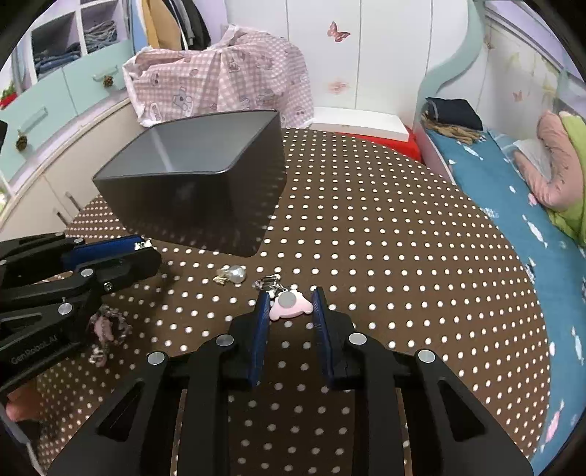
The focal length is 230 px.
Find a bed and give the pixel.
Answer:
[512, 175]

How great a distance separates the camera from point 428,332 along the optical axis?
109 millimetres

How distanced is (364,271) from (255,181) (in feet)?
0.292

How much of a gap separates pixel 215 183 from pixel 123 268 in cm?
6.7

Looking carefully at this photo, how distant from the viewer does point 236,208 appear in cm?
12.0

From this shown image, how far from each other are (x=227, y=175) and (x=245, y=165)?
0.72 inches

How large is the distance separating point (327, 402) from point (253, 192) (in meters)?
0.127

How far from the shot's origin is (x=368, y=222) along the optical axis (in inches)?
6.51

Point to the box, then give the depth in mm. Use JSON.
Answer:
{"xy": [205, 175], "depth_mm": 103}

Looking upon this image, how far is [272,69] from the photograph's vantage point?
0.746 meters

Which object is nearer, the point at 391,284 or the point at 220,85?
the point at 391,284

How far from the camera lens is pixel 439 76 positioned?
0.806 m

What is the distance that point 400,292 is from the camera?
5.04 inches

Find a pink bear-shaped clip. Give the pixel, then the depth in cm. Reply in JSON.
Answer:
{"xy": [291, 305], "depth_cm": 12.6}

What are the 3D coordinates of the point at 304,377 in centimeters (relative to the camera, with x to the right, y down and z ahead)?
(0.8, 6.9, 10.3)

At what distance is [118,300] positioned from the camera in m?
0.137

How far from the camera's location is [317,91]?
45.05 inches

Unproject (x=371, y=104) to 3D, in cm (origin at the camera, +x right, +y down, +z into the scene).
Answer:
(50.4, -85.2, 112.3)

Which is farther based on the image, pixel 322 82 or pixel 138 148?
pixel 322 82

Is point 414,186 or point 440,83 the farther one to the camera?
point 440,83
